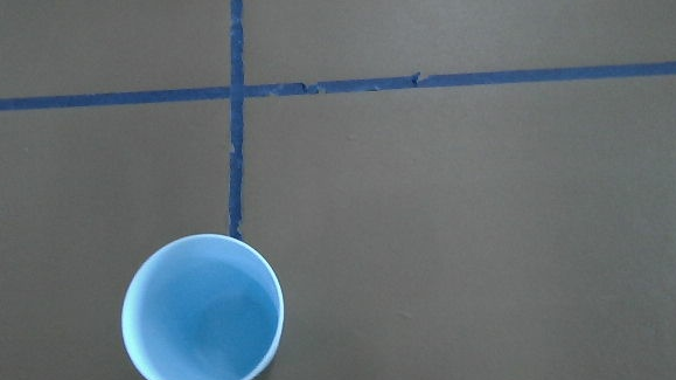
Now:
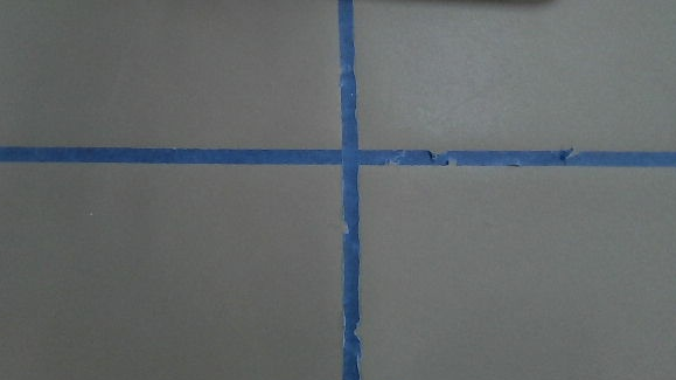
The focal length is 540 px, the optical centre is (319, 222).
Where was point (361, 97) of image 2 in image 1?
[247, 43]
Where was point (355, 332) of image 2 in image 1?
[238, 229]
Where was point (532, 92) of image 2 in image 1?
[391, 31]
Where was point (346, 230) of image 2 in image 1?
[232, 150]
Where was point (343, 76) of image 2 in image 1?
[233, 27]
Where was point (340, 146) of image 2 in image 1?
[229, 84]
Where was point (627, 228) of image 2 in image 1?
[466, 135]
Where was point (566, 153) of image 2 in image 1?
[416, 78]
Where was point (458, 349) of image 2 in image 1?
[321, 237]
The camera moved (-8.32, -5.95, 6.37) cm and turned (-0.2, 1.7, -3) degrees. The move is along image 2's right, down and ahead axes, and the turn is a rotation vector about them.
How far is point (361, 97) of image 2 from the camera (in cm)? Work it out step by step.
In image 1: (247, 43)
Lens distortion: small
With the camera's turn undone = (247, 43) rotated by (0.2, -1.7, 3) degrees = (240, 36)
Shift in x = 240 - 361 = -121 px
Pixels from centre = 240 - 319 = -79 px
Depth = (focal length · move right - pixels from centre · move ahead) / shift = (540 · (-8.32) - (-79) · 6.37) / (-121) = (-4492.8 - (-503.23)) / (-121) = -3989.57 / (-121) = 33.0 cm
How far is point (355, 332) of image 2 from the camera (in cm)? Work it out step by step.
In image 1: (238, 229)
Lens distortion: small
With the camera's turn undone = (238, 229) rotated by (0.2, -1.7, 3) degrees = (221, 222)
Shift in x = 221 - 355 = -134 px
Pixels from centre = 221 - 319 = -98 px
Depth = (focal length · move right - pixels from centre · move ahead) / shift = (540 · (-8.32) - (-98) · 6.37) / (-134) = (-4492.8 - (-624.26)) / (-134) = -3868.54 / (-134) = 28.9 cm
